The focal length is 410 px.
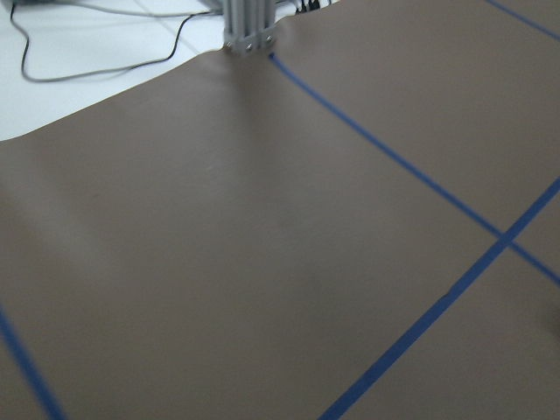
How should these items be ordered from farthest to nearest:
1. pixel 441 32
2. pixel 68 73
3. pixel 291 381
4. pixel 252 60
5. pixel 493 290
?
1. pixel 68 73
2. pixel 441 32
3. pixel 252 60
4. pixel 493 290
5. pixel 291 381

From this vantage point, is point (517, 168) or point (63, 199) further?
point (517, 168)

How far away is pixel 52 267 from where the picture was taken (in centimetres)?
35.1

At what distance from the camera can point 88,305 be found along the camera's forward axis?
0.335 metres

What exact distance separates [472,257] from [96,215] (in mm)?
360

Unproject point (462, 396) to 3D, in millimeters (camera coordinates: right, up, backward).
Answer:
(142, -144, -315)

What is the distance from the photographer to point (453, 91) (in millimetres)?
528

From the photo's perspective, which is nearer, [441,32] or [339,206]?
[339,206]

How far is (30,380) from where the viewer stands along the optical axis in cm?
30.0

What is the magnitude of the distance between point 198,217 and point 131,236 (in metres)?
0.063

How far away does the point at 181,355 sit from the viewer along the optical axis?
0.318m

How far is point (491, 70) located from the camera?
561 millimetres

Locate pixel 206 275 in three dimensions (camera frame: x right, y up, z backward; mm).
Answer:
(-64, -56, -358)

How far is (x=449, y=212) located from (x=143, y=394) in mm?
326

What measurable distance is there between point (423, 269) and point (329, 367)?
0.424 ft

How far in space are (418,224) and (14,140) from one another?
0.432 metres

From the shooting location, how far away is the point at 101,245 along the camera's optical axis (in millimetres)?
367

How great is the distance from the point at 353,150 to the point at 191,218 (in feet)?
0.639

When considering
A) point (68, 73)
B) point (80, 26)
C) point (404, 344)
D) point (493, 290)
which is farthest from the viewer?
point (80, 26)

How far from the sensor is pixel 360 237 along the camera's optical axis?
1.283ft

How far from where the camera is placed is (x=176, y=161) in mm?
428

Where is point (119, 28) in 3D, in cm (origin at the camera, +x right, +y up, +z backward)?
(-29.0, 33.1, -73.1)
